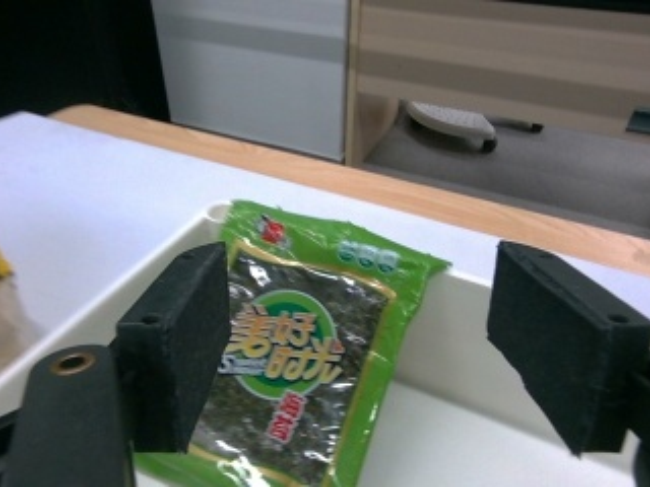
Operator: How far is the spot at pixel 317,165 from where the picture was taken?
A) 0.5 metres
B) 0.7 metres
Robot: A)
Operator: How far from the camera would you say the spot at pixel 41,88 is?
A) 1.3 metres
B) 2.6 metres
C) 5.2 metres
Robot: A)
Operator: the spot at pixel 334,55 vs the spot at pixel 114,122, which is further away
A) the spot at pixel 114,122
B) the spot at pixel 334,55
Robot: B)
